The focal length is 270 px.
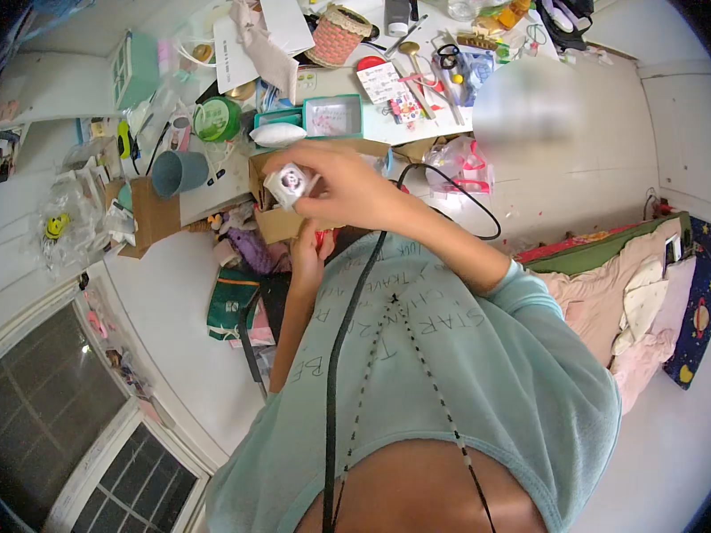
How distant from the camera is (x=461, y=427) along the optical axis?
0.149 m

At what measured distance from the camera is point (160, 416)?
65.4 centimetres

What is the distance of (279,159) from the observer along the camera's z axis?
0.224 metres

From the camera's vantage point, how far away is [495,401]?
151 millimetres

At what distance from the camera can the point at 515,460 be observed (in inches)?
4.50

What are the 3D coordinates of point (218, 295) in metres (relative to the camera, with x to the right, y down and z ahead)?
(-0.584, 0.121, 1.058)

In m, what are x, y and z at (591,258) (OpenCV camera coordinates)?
(0.949, -0.042, 0.787)

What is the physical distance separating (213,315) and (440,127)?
1.005 m

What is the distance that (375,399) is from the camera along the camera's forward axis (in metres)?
0.198

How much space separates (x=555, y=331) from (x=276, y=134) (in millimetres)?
464

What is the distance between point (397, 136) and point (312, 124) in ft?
0.546

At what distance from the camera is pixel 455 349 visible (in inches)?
7.82

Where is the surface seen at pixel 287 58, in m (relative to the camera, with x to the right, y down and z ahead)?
(-0.110, -0.345, 0.342)

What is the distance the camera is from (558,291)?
2.591 feet

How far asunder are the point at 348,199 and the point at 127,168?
0.703 metres

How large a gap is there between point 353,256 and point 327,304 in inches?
3.96

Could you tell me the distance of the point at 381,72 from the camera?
1.365 feet
